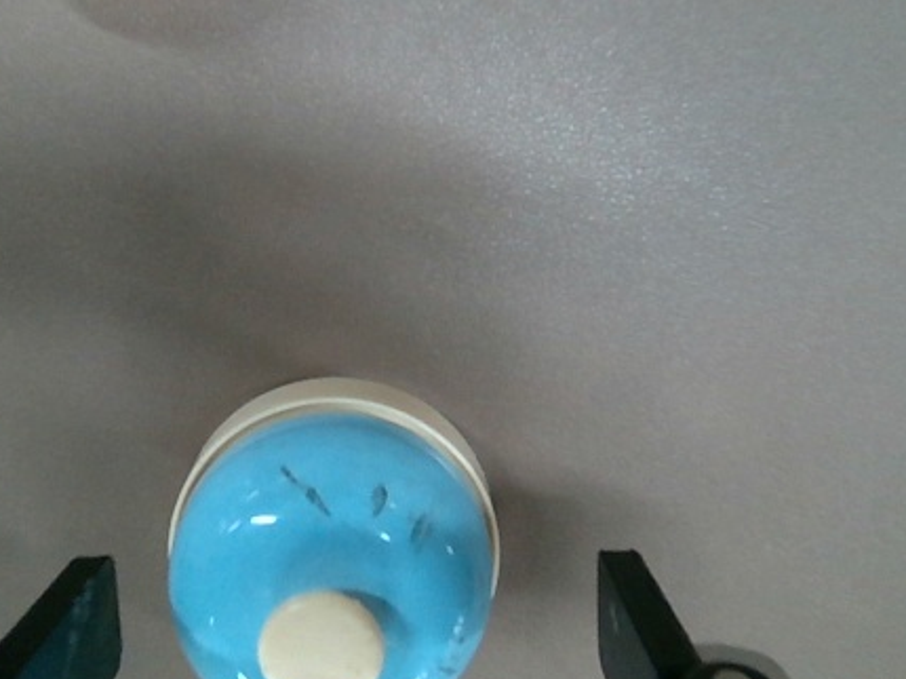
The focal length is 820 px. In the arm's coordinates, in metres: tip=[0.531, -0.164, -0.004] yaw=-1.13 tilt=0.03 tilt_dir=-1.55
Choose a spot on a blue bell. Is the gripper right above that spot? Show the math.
Blue bell: at (333, 585)
Where the gripper would land: (357, 568)
Gap right in the picture ≈ -0.003 m
Gap up in the picture ≈ 0.015 m, after correcting for the viewing angle (in raw pixels, the point is below the landing spot)
Picture right, in the arm's axes = (cos(yaw), sin(yaw)) = (cos(-1.13), sin(-1.13)) = (0.427, -0.904)
Picture up, in the arm's axes = (-sin(yaw), cos(yaw)) = (0.904, 0.427)
Move = gap right × picture right + gap up × picture up = -0.003 × (0.427, -0.904) + 0.015 × (0.904, 0.427) = (0.012, 0.009) m
New position = tip + move = (0.531, -0.164) + (0.012, 0.009) = (0.543, -0.155) m
Length of the move = √(0.012² + 0.009²) = 0.015 m
Lined up (within 0.02 m)? 0.015 < 0.02, so yes
